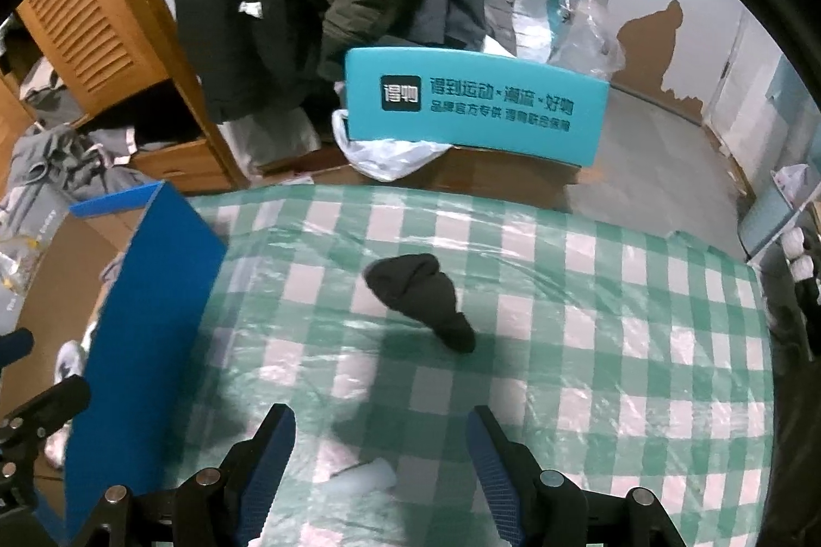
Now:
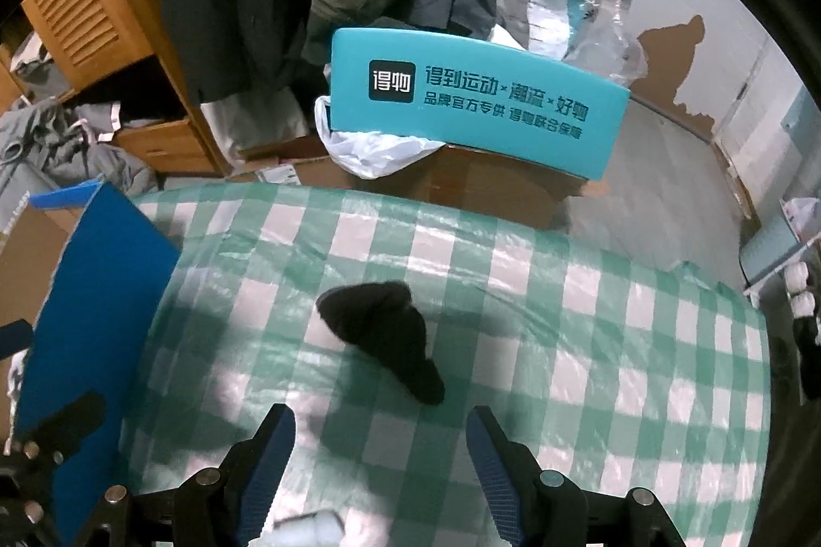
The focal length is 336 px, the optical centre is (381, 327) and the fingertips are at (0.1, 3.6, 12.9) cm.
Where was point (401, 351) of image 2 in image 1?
[436, 310]
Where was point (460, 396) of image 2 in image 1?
[488, 347]
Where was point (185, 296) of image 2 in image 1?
[238, 282]
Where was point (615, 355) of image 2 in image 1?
[616, 307]
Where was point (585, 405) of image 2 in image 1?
[596, 350]
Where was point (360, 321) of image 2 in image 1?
[401, 286]
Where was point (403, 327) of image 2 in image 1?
[436, 289]
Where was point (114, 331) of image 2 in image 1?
[172, 315]
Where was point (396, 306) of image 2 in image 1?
[428, 273]
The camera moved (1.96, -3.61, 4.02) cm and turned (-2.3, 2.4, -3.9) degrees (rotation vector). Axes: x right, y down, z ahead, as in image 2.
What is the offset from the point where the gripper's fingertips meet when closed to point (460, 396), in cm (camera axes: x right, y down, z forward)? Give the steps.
Match in image 1: (488, 347)
Lens distortion: small
With the camera's turn undone = (488, 347) rotated by (2.3, -2.4, 3.9) degrees = (471, 340)
Disparity in y = 340 - 396 = -56 px
Pixels from centre = 340 - 327 = 13 px
Depth = (focal length * move down - pixels from centre * move ahead) / disparity = (336 * (-3.61) - 13 * 4.02) / (-56) = (-1212.96 - 52.26) / (-56) = -1265.22 / (-56) = 22.6 cm
Right of the camera ~ 5.5 cm
Down from the camera ~ 4.8 cm
From the fingertips = (right, down, depth) - fingertips = (5.5, 4.8, 22.6) - (0.1, 3.6, 12.9) = (5.4, 1.2, 9.7) cm
Between the fingers? no
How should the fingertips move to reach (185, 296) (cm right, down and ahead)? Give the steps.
Match in image 1: (238, 282)
Lens distortion: too large to triangulate
Estimated depth ~ 23.9 cm
Right of the camera ~ -15.9 cm
Down from the camera ~ -2.6 cm
From the fingertips = (right, down, depth) - fingertips = (-15.9, -2.6, 23.9) - (0.1, 3.6, 12.9) = (-16.0, -6.2, 11.0) cm
Between the fingers? no
